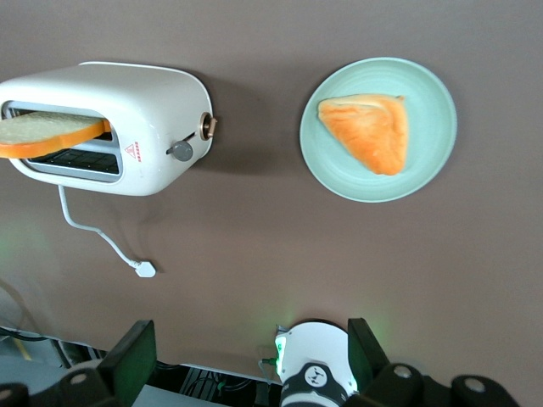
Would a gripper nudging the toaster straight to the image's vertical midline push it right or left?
Right
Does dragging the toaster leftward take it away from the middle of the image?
Yes
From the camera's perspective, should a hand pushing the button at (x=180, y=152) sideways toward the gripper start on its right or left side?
Left
